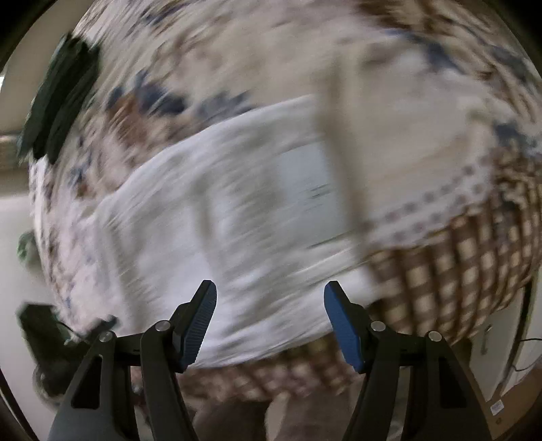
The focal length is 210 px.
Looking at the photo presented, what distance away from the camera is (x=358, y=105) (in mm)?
166

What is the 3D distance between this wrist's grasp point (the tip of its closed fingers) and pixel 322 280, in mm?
80

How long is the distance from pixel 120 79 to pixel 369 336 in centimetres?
47.2

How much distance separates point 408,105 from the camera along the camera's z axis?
150mm

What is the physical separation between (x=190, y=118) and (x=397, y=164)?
232mm

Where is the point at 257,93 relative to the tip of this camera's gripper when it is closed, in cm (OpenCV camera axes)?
(-1.0, -18.5, 5.9)

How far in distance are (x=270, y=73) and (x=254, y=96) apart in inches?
1.36

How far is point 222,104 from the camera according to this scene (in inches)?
7.87

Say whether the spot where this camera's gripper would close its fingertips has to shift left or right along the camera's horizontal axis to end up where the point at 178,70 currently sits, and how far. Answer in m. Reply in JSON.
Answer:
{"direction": "left", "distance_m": 0.121}

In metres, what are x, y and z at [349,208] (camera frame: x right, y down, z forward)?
(0.078, -0.022, 0.184)

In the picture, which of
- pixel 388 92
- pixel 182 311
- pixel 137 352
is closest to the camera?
pixel 137 352

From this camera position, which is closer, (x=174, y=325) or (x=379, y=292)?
(x=174, y=325)

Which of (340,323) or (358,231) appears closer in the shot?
(340,323)

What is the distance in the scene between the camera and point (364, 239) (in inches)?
7.34

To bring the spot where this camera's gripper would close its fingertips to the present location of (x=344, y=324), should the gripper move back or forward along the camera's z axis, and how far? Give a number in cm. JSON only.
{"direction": "back", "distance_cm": 4.6}

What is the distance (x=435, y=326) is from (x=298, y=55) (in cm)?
35.0

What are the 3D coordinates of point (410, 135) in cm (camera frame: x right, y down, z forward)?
(14.4, -9.7, 15.7)

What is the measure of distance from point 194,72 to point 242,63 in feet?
0.218

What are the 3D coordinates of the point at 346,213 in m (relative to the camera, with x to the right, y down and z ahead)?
(0.075, -0.018, 0.185)

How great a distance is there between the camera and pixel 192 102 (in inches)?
8.18

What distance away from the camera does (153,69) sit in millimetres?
214

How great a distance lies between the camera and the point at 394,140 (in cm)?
16.3

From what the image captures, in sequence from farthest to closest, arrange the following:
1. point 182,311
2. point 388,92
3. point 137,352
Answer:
1. point 388,92
2. point 182,311
3. point 137,352

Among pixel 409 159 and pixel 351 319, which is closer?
pixel 351 319

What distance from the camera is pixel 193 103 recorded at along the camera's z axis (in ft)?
0.682

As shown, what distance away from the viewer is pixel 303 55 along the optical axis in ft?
0.549

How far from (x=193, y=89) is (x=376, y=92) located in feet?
0.690
